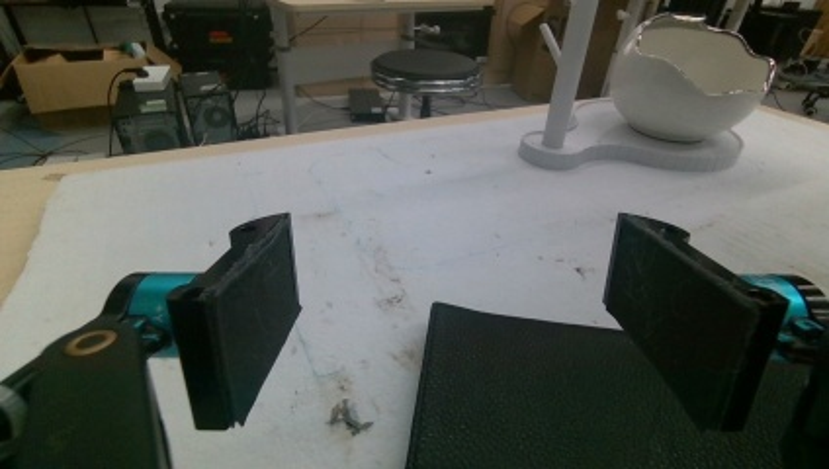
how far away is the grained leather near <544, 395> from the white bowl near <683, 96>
roughly 33.3 cm
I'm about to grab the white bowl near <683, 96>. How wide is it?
Best guess: 12.7 cm.
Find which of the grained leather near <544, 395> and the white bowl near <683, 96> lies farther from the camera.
The white bowl sits farther back.
